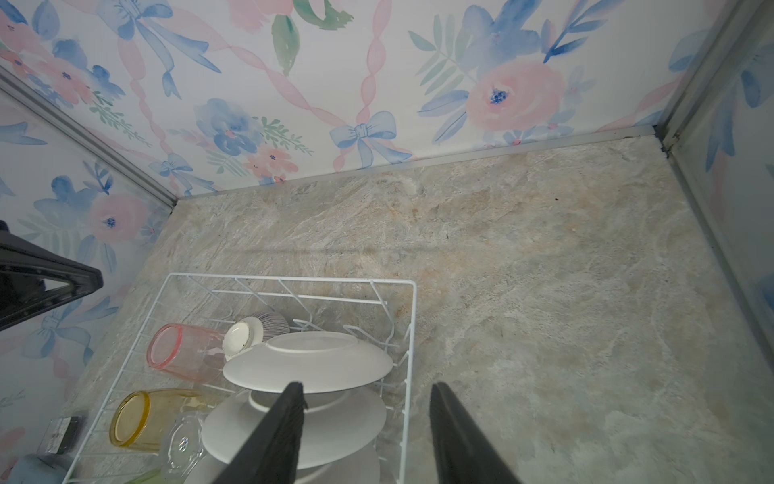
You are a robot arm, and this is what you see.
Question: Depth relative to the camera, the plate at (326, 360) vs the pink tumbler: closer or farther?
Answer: closer

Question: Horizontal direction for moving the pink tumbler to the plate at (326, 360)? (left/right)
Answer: right

